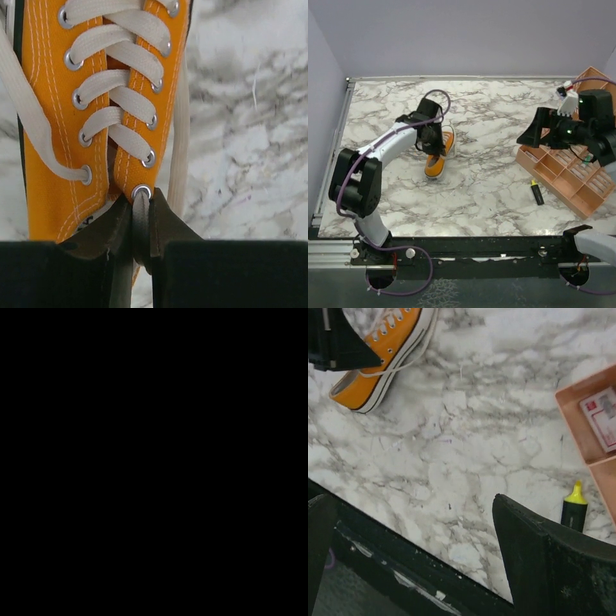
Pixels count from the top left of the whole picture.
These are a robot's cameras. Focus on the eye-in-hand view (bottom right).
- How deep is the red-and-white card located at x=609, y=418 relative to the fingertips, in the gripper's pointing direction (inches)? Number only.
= 6.5
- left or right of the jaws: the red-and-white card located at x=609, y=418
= right
